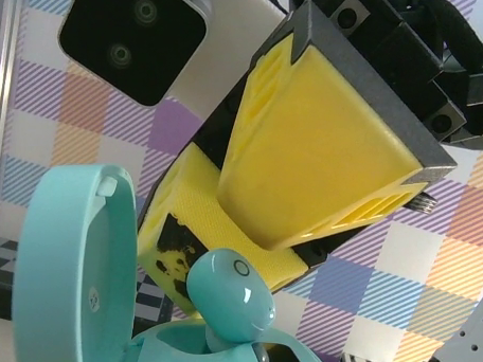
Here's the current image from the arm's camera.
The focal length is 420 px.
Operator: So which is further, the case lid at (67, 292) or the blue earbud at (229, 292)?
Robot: The blue earbud
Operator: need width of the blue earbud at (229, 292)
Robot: 1.5 cm
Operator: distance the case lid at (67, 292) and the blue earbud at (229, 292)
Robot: 3.7 cm
